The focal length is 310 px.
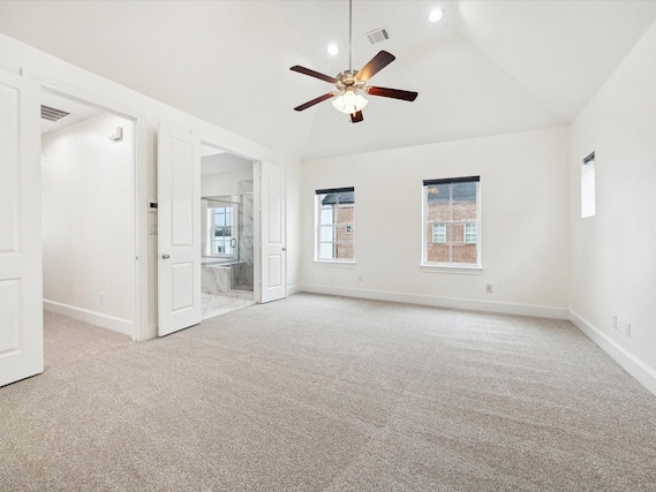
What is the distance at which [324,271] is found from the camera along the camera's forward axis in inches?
241

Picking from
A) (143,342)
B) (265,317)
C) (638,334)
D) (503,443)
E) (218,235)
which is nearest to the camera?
(503,443)

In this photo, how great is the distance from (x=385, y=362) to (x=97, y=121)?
4.55 meters

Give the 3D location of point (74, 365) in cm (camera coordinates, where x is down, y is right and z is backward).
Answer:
(106, -225, -265)

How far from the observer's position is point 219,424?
186 cm

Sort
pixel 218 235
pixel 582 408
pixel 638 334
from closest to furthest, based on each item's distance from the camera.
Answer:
pixel 582 408, pixel 638 334, pixel 218 235

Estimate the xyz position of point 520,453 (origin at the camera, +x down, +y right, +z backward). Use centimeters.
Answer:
(110, 102, -167)

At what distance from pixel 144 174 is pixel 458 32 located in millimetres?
4171

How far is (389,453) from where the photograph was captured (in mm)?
1653

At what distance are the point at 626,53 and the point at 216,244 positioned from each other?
713 cm

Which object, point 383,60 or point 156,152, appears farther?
point 156,152

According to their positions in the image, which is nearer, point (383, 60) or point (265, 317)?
point (383, 60)

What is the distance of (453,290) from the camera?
503 centimetres

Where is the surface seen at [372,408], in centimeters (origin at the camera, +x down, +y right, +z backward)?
(109, 30, -208)

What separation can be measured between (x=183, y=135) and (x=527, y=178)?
473cm

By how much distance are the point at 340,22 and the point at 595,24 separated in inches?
97.3

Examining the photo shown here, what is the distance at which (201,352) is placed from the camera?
9.94 feet

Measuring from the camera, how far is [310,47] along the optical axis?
13.4 ft

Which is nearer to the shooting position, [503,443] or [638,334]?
[503,443]

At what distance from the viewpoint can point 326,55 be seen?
14.0 feet

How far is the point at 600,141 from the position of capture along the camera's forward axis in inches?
131

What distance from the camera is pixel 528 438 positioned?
5.89 ft

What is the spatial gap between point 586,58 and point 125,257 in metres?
5.35
